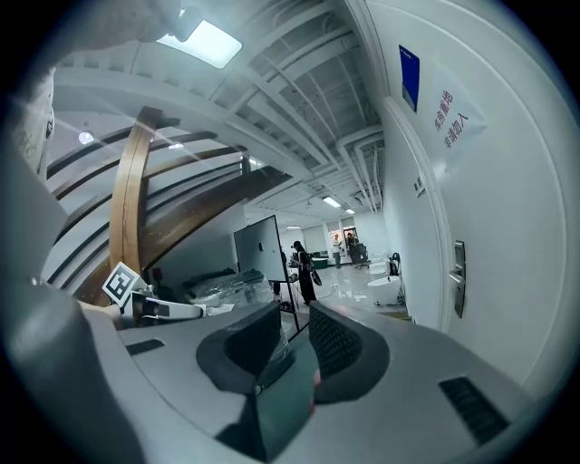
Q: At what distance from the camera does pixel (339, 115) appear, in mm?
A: 1213 millimeters
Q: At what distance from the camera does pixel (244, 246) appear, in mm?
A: 2321 millimeters
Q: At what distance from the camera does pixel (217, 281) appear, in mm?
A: 1053 millimeters
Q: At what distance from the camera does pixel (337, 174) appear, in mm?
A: 2613 millimeters
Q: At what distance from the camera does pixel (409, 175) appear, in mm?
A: 823 millimeters
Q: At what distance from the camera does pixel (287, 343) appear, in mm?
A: 1239 millimeters
